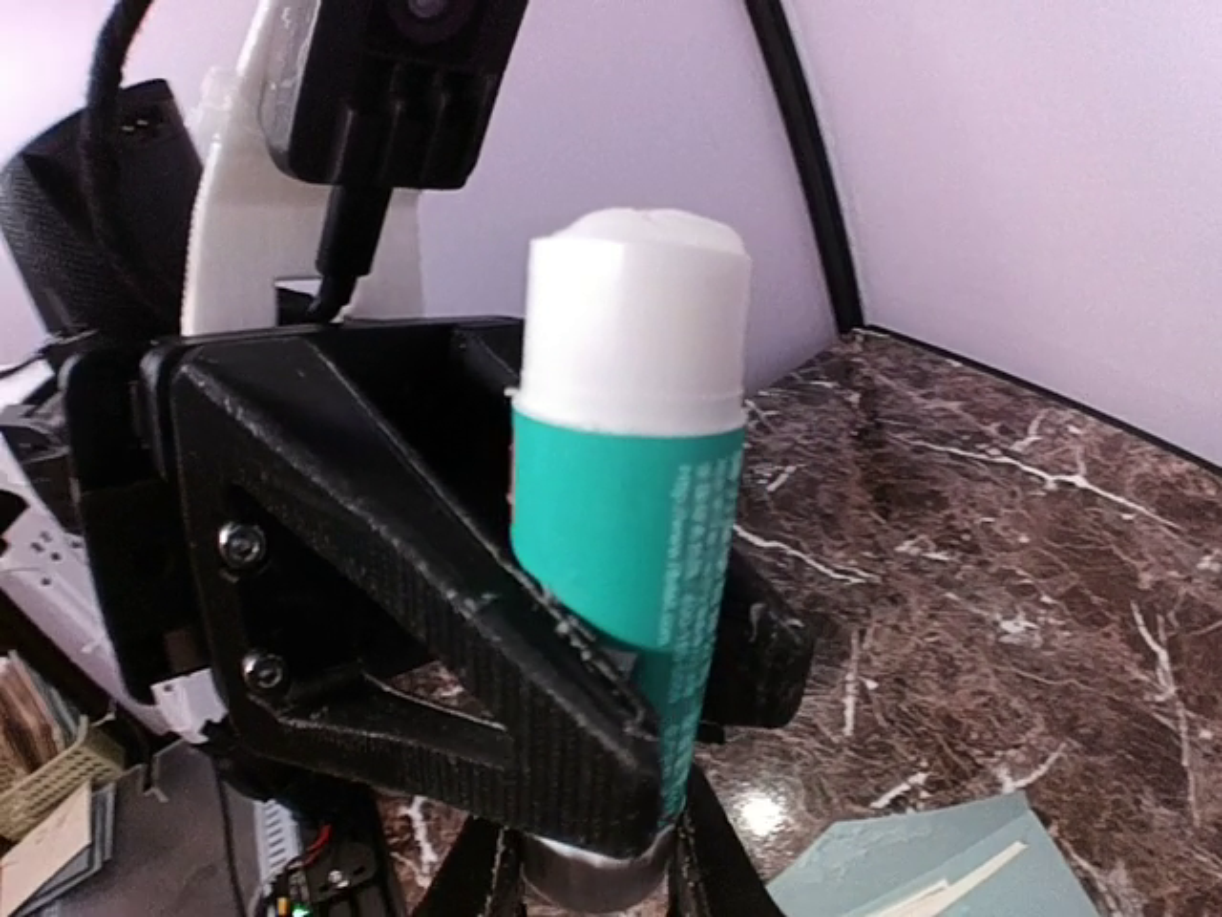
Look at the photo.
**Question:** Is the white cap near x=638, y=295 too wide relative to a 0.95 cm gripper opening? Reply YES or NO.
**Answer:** YES

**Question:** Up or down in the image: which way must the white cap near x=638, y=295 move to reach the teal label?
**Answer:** down

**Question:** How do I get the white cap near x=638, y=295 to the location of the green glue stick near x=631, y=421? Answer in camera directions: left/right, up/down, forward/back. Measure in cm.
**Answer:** left by 0.1, down by 1.0, forward by 0.1

